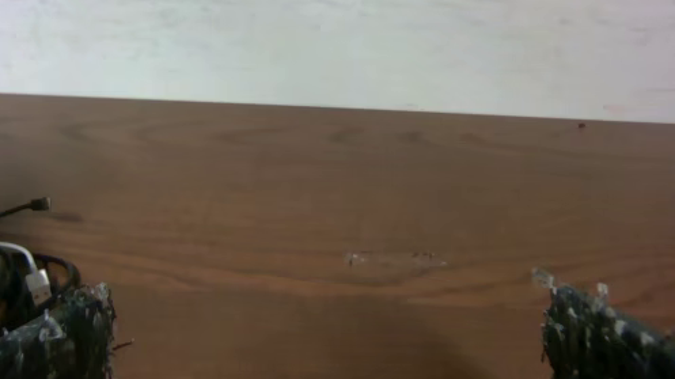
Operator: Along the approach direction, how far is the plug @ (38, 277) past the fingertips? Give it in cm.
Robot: Roughly 17.9 centimetres.
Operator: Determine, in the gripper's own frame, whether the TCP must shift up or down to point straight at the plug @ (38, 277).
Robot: Down.
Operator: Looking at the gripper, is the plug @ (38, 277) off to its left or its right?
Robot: Left.
